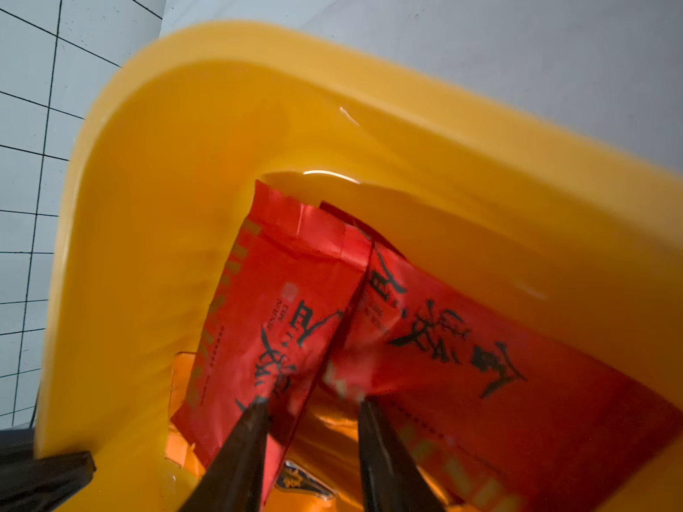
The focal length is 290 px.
In the real scene, point [462, 70] and point [280, 340] are separated by 15.0 cm, point to point.
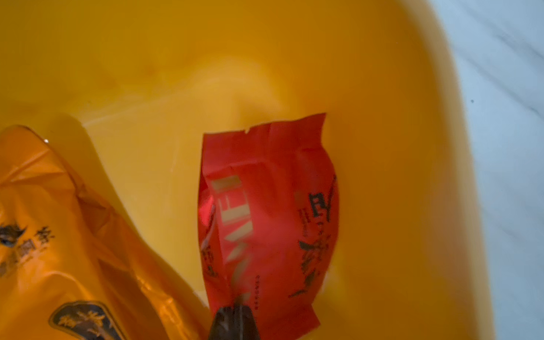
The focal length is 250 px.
In the real scene, point [232, 298] and point [34, 279] are separated by 8.2 cm, point to point.
